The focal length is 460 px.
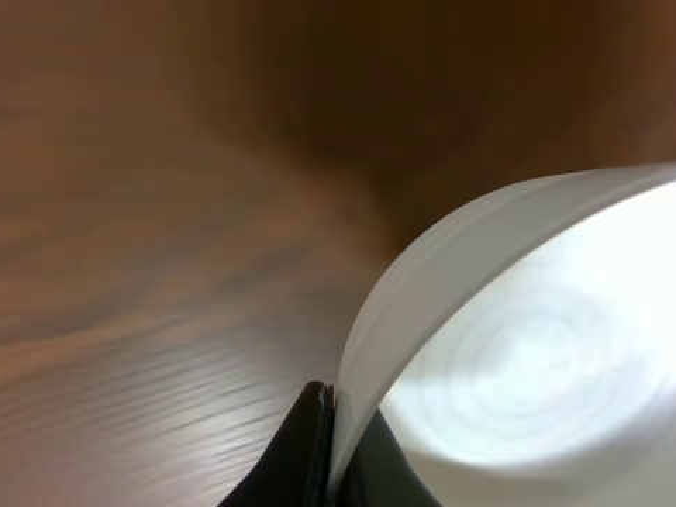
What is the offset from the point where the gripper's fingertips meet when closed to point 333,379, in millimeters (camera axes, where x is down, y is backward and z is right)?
(17, -93, 0)

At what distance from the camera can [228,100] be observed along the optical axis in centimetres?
16.6

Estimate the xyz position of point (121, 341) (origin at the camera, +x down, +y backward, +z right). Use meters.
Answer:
(0.035, -0.179, -0.086)

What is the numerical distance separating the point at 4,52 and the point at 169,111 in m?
0.060

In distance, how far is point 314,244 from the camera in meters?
0.177

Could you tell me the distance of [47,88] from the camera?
161mm

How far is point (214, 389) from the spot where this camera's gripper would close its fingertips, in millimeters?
104

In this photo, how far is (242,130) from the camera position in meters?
0.168

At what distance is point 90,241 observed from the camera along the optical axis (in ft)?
0.563

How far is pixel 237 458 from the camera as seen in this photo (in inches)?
7.48

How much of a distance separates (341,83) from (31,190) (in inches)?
4.79

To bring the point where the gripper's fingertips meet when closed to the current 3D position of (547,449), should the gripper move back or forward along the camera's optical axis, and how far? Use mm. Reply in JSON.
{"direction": "forward", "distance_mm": 24}

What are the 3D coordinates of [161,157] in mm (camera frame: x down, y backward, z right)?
(-36, -168, -65)

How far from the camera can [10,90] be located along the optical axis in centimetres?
16.0

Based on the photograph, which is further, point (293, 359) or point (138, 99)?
point (293, 359)

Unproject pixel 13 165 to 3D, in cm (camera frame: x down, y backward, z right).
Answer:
(-3.2, -16.5, -11.9)

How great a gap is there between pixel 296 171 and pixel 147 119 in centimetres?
5.7

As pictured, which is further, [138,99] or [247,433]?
[247,433]

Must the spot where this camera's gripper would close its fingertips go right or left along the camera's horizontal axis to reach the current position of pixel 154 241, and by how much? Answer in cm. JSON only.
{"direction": "left", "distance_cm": 6.8}

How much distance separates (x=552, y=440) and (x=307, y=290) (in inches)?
3.84

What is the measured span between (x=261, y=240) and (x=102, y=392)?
0.090m

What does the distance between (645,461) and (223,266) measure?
145 millimetres

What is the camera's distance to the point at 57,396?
18.1 cm

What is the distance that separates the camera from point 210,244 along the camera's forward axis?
0.175 m
